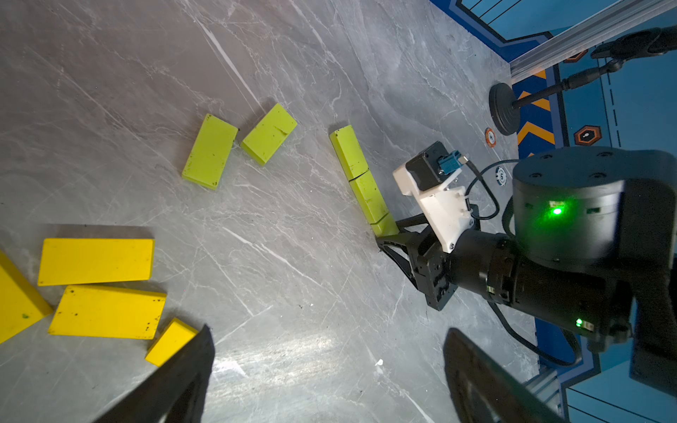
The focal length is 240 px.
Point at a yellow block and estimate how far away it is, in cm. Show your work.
Pixel: (95, 262)
Edge pixels: (96, 238), (96, 282)
Apparent size = 282 - 238 = 44 px
Real size: about 3.0 cm
Distance = focal length * real size / apparent size = 240 * 3.0 / 44 = 16.4 cm
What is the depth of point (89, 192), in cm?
18.3
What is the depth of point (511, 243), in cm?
21.7
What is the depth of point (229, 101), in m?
0.244
